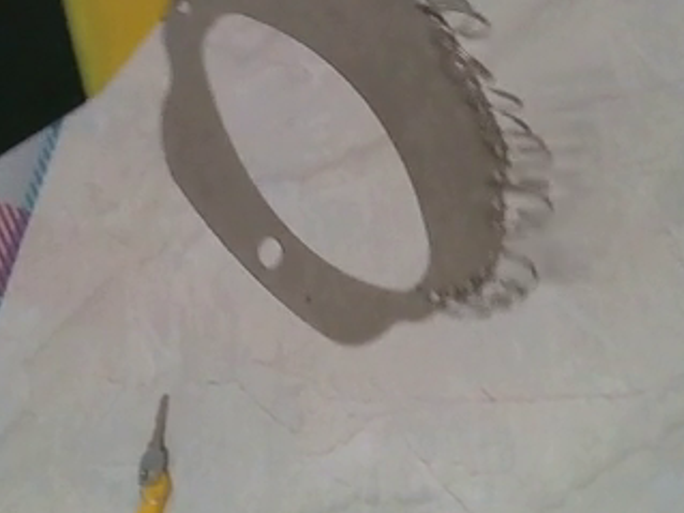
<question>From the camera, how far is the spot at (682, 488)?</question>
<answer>27.8 cm</answer>
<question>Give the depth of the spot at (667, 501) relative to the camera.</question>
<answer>28.0 cm</answer>
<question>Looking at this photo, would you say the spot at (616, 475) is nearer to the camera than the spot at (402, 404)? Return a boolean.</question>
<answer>True</answer>
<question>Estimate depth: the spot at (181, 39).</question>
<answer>26.0 cm</answer>
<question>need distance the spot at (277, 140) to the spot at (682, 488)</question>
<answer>30.3 cm</answer>
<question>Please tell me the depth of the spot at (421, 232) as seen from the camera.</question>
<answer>39.5 cm</answer>
